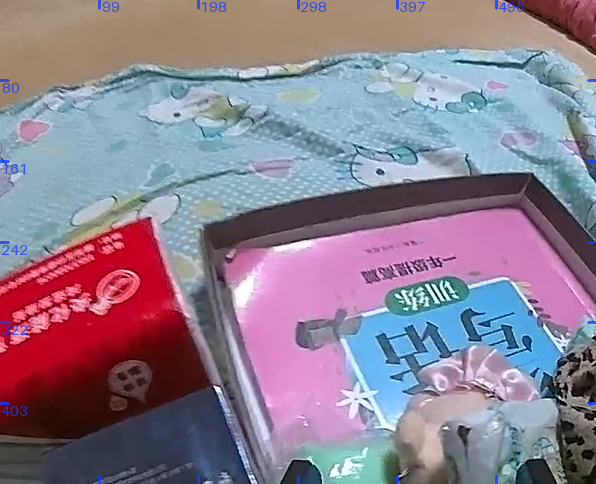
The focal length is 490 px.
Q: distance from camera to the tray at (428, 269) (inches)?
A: 11 inches
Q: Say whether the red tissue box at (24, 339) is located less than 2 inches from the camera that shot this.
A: no
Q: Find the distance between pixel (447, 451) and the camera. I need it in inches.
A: 5 inches
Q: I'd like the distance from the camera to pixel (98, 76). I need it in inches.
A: 20 inches
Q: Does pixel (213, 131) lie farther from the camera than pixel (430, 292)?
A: yes
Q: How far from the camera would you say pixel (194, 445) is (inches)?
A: 6 inches
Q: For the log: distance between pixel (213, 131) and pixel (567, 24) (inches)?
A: 25 inches
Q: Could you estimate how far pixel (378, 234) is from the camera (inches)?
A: 12 inches
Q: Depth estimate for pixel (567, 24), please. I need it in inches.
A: 26 inches
